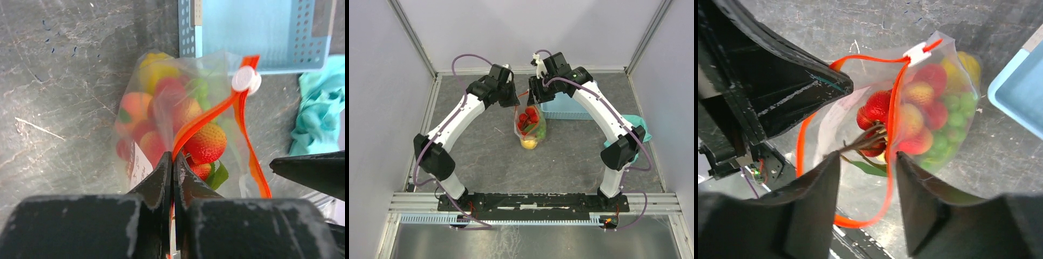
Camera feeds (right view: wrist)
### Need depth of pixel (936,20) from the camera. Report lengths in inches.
13.3 in.

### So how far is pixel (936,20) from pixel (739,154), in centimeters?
34.3 cm.

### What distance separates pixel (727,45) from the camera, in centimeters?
9.8 cm.

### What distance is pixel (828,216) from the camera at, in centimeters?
10.6 cm.

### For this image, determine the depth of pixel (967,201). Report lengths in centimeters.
6.4 cm.

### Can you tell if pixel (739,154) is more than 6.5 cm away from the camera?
Yes.

